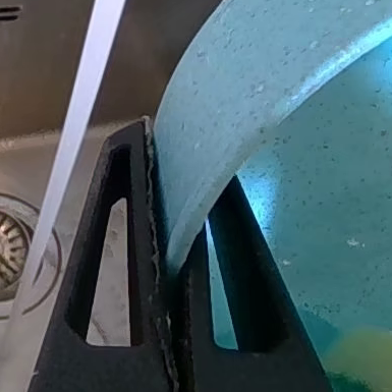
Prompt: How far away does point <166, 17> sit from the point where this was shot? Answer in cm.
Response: Approx. 56.3 centimetres.

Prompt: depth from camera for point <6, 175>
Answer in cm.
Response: Approx. 60.3 centimetres.

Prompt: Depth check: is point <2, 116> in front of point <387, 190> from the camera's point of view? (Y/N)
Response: N.

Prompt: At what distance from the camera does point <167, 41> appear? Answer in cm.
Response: Approx. 59.1 centimetres.

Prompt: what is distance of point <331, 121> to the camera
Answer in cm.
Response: Approx. 17.0 centimetres.

